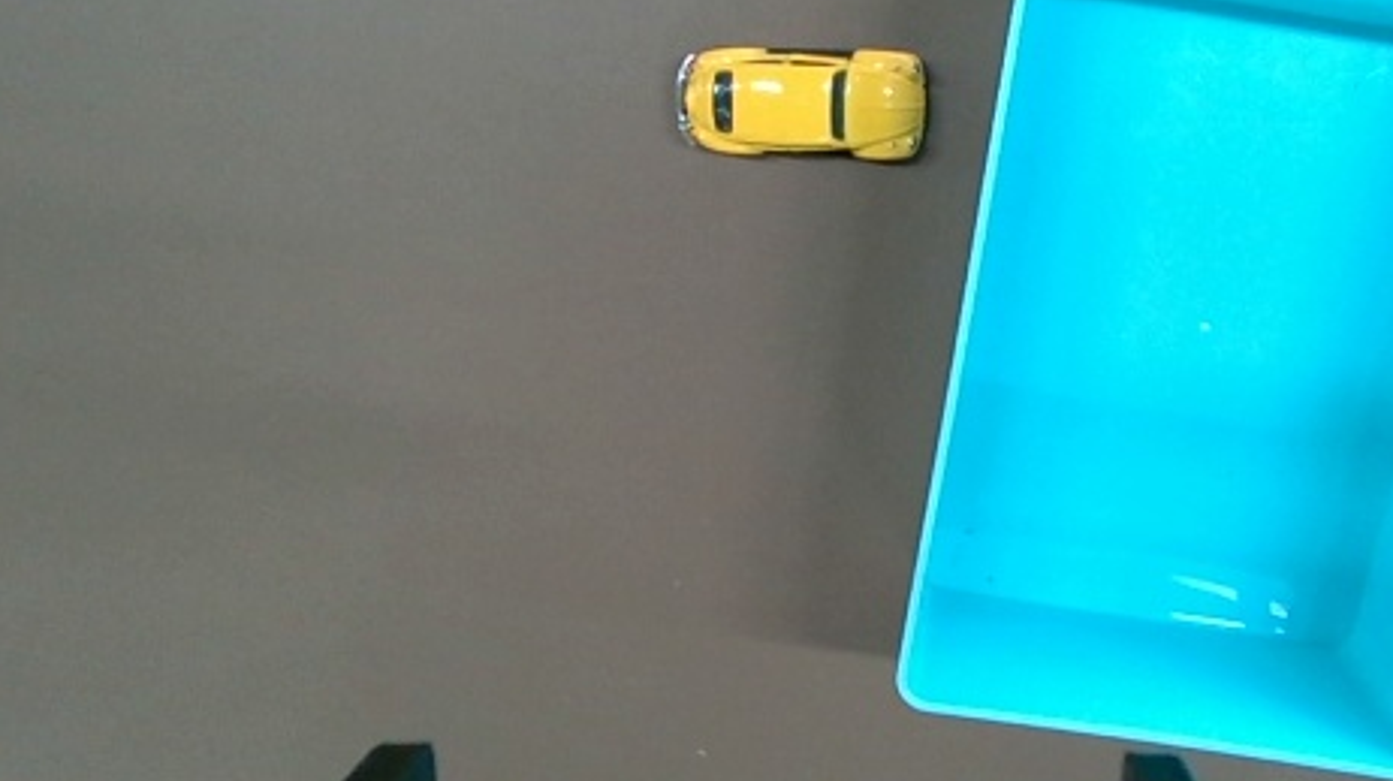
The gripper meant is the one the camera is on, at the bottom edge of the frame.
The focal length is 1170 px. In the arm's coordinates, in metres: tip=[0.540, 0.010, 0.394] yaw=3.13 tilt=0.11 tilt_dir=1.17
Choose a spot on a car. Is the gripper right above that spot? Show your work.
Car: at (800, 104)
Where the gripper would land: (869, 298)
Error right in the image ≈ -0.028 m
Error up in the image ≈ 0.092 m
Image right, in the arm's axes = (cos(yaw), sin(yaw)) = (cos(3.13), sin(3.13)) = (-1.000, 0.012)
Image up, in the arm's axes = (-sin(yaw), cos(yaw)) = (-0.012, -1.000)
Move = error right × image right + error up × image up = -0.028 × (-1.000, 0.012) + 0.092 × (-0.012, -1.000) = (0.027, -0.092) m
Goal = tip + move = (0.540, 0.010) + (0.027, -0.092) = (0.567, -0.082) m
Distance to move = √(0.027² + (-0.092)²) = 0.096 m
Lined up (within 0.02 m)? 0.096 ≥ 0.02, so no
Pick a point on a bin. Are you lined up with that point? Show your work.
Bin: at (1219, 321)
Where the gripper would land: (869, 298)
Error right in the image ≈ 0.167 m
Error up in the image ≈ -0.012 m
Image right, in the arm's axes = (cos(yaw), sin(yaw)) = (cos(3.13), sin(3.13)) = (-1.000, 0.012)
Image up, in the arm's axes = (-sin(yaw), cos(yaw)) = (-0.012, -1.000)
Move = error right × image right + error up × image up = 0.167 × (-1.000, 0.012) + (-0.012) × (-0.012, -1.000) = (-0.167, 0.014) m
Goal = tip + move = (0.540, 0.010) + (-0.167, 0.014) = (0.373, 0.024) m
Distance to move = √((-0.167)² + 0.014²) = 0.168 m
Lined up (within 0.02 m)? 0.168 ≥ 0.02, so no
